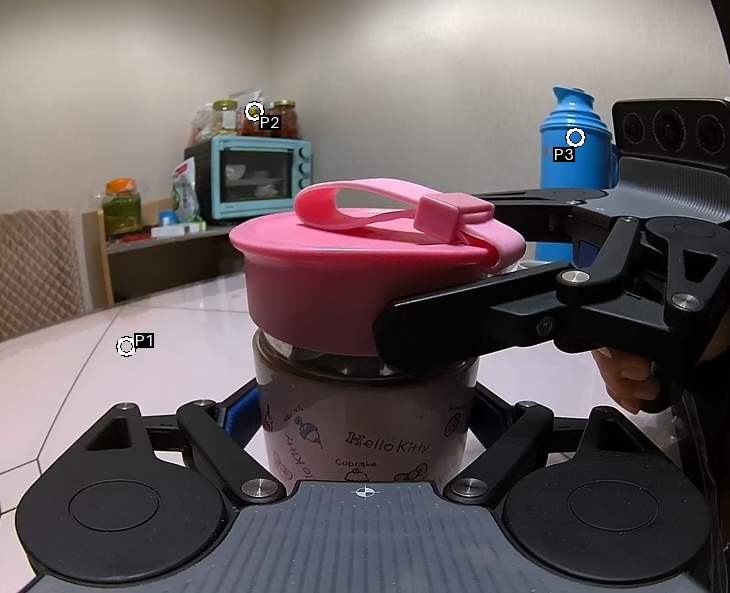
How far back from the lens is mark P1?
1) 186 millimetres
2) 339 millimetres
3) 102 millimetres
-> 2)
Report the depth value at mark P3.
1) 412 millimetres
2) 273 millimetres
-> 1)
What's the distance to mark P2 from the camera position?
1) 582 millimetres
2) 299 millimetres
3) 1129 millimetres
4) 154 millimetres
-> 3)
